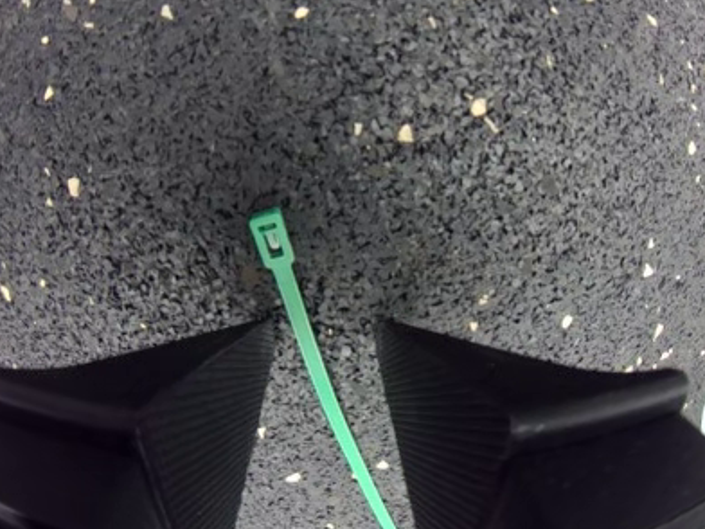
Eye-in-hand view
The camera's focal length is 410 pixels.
Query: What's the depth to the point at (380, 200) in cm?
Result: 10.6 centimetres
Query: How far from the camera would you say the black mat @ (348, 80) is in cm?
Result: 9.5 centimetres
Query: the depth at the point at (414, 193) in cm?
Result: 10.6 centimetres
Query: Depth reading at the point at (518, 71) in cm?
Result: 9.8 centimetres
Query: Judge whether the point at (121, 299) lies more than 7.6 centimetres away from the camera. Return a boolean.
Result: true
Query: distance camera the point at (2, 177)
I need it in cm.
Result: 9.3 centimetres
Query: What's the straight distance from the black mat @ (348, 80) over to the point at (2, 177) in cm?
Result: 11.3 centimetres
Query: distance camera the point at (348, 56)
I need it in cm.
Result: 9.3 centimetres
